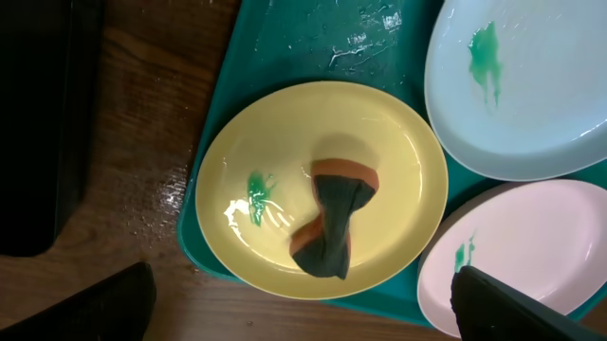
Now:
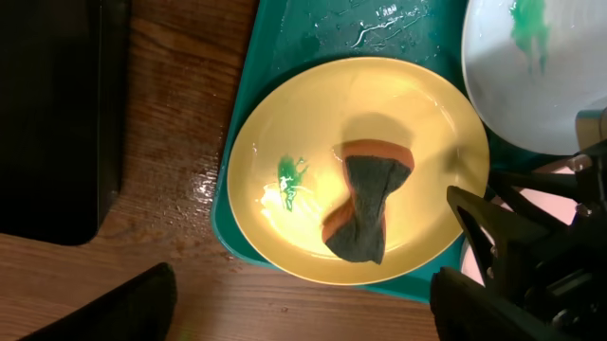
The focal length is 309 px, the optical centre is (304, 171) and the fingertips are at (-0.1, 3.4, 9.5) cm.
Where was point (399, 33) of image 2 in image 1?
[368, 60]
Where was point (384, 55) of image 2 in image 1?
[354, 80]
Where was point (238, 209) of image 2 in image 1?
[205, 222]
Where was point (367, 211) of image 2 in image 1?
[334, 228]
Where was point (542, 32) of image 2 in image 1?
[495, 69]
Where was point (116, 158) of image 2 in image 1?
[79, 165]
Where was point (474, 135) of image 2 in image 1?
[434, 160]
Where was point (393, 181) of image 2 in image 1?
[358, 200]
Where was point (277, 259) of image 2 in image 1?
[243, 272]
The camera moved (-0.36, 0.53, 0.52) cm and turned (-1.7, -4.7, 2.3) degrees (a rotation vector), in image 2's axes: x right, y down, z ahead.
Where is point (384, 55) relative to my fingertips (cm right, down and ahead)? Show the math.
In image 1: (354, 80)
Lens distortion: small
Corrected for the turn = (354, 80) rotated by (1.7, 4.7, -2.3) degrees = (377, 66)
Disparity in y = 66 - 55 = 11 px
Pixels from centre = 66 - 171 = -105 px
Depth = (focal length × move down - pixels from centre × move ahead) / disparity = (309 × 0.53 - (-105) × 0.52) / 11 = (163.77 - (-54.6)) / 11 = 218.37 / 11 = 19.9 cm
Right of the camera = (x - centre x) × depth / focal length = (384 - 304) × 19.9 / 309 = 5.2 cm
Down from the camera = (y - centre y) × depth / focal length = (55 - 171) × 19.9 / 309 = -7.5 cm
Offset = (right, down, depth) - fingertips = (5.2, -7.5, 19.9) - (-0.1, 3.4, 9.5) = (5.3, -10.9, 10.4) cm
Is that point where the fingertips would close? no
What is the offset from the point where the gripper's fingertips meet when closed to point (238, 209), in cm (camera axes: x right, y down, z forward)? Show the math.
In image 1: (205, 222)
Lens distortion: small
Corrected for the turn = (205, 222) rotated by (1.7, 4.7, -2.3) degrees = (235, 215)
Disparity in y = 215 - 209 = 6 px, too small to triangulate
Depth ≈ 23.2 cm
Right of the camera = (x - centre x) × depth / focal length = (238 - 304) × 23.2 / 309 = -5.0 cm
Down from the camera = (y - centre y) × depth / focal length = (209 - 171) × 23.2 / 309 = 2.9 cm
Offset = (right, down, depth) - fingertips = (-5.0, 2.9, 23.2) - (-0.1, 3.4, 9.5) = (-4.9, -0.5, 13.7) cm
Is that point where the fingertips would close? no
